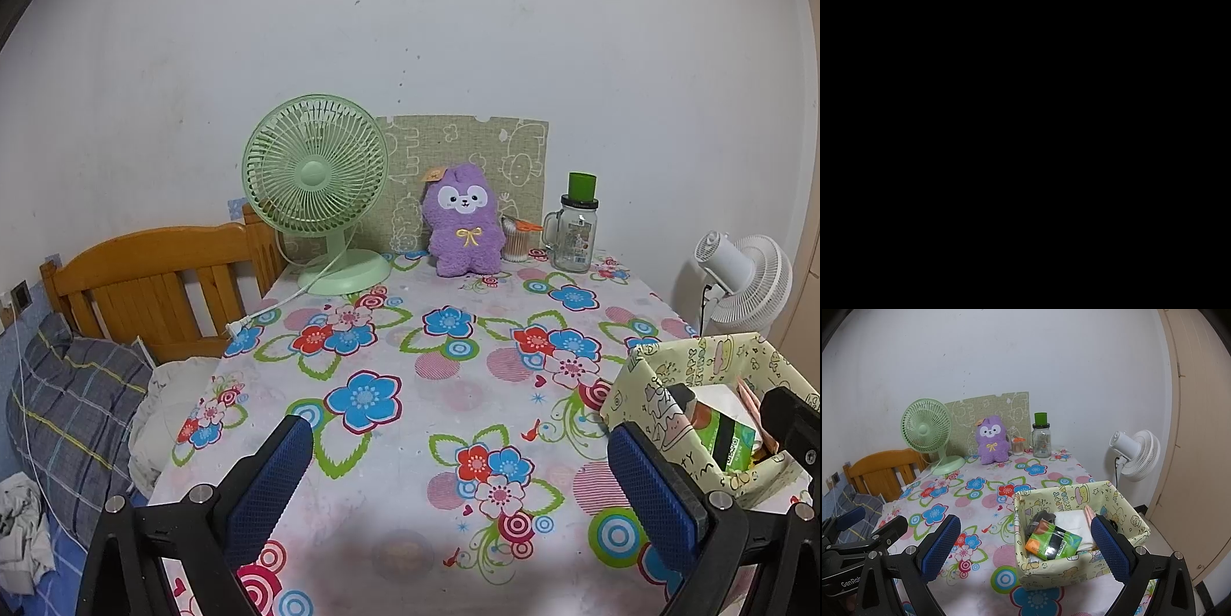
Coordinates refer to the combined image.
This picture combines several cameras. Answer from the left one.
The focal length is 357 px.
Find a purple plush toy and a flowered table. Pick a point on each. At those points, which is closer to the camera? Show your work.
Purple plush toy: at (464, 228), depth ≈ 60.7 cm
Flowered table: at (397, 353), depth ≈ 43.6 cm
Comparison: 43.6 < 60.7
Closer: flowered table
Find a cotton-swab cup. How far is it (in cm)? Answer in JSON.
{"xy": [516, 242], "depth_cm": 68.1}
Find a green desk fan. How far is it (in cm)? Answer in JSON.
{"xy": [319, 191], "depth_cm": 44.4}
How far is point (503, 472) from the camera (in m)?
0.290
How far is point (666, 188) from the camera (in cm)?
73.2
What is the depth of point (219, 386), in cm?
36.1
